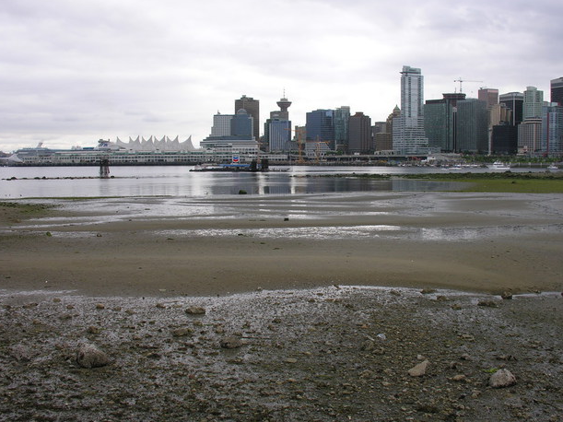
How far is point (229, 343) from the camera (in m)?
6.175
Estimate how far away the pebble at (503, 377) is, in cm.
512.0
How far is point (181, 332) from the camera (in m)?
6.553
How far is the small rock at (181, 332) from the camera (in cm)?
659.3
